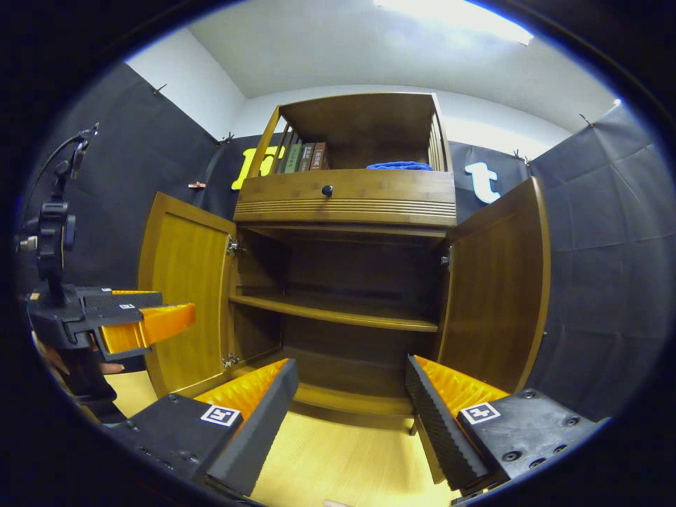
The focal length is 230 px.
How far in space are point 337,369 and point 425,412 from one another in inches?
27.04

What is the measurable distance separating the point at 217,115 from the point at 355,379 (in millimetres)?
2345

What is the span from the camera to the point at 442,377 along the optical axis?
101 millimetres

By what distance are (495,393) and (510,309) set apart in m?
0.16

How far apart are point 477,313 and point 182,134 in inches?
56.77

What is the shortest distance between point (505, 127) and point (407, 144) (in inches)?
51.40

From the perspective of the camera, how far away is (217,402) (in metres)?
0.07

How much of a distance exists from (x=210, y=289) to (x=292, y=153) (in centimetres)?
66.6

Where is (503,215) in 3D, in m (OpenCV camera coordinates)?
(0.204, -0.055, 0.220)

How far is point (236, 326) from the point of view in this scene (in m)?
0.57

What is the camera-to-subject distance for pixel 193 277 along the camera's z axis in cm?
43.4

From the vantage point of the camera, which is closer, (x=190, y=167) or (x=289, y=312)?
(x=289, y=312)

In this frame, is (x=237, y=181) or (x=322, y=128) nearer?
(x=322, y=128)

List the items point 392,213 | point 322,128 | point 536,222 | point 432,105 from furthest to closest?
point 322,128 → point 432,105 → point 392,213 → point 536,222

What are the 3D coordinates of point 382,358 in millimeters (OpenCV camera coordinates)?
(156, 426, 711)

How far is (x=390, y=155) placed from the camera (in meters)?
0.89

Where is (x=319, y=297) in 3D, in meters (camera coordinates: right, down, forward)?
(-0.065, 0.172, 0.763)

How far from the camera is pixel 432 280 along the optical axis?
712 millimetres

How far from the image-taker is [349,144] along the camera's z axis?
913 mm

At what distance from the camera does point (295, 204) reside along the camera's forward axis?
518 mm

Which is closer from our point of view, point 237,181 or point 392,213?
point 392,213

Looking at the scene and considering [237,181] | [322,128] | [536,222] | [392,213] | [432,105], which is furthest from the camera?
[237,181]

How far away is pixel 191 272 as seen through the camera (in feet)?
1.40
